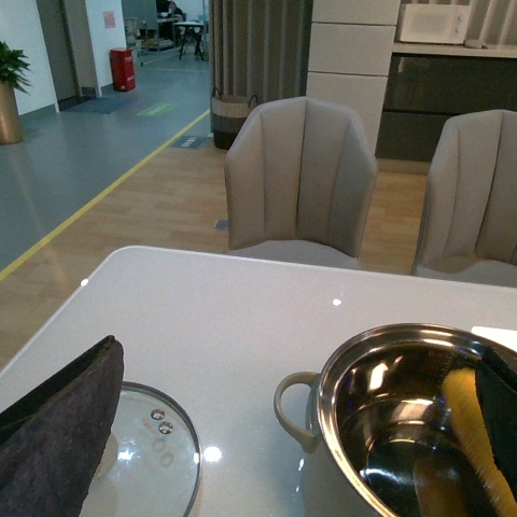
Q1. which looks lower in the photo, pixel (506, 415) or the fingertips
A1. pixel (506, 415)

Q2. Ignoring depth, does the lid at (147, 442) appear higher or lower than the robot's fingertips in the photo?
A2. lower

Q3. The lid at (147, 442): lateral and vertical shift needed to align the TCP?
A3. 136mm left; 350mm down

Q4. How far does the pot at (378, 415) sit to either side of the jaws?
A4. 116mm right

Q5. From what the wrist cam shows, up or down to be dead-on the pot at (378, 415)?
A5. down

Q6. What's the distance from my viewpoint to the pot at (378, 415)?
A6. roughly 446mm

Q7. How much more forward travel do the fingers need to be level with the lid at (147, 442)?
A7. roughly 245mm

